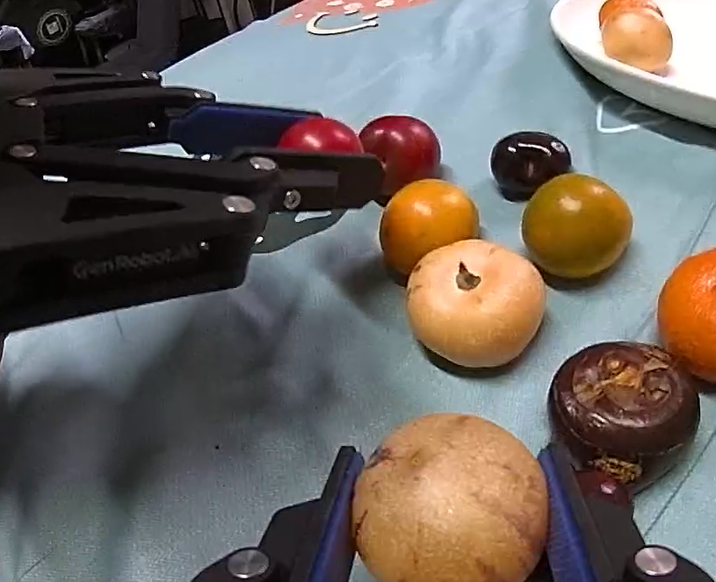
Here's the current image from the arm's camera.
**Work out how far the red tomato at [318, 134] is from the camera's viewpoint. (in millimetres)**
Roughly 170 millimetres.

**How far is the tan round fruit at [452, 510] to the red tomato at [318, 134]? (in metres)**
Roughly 0.125 metres.

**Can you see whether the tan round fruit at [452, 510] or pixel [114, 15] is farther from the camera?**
Pixel [114, 15].

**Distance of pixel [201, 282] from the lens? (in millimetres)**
Roughly 105 millimetres.

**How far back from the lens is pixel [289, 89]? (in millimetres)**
Roughly 363 millimetres.

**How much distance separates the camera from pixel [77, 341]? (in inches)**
Roughly 9.0 inches.

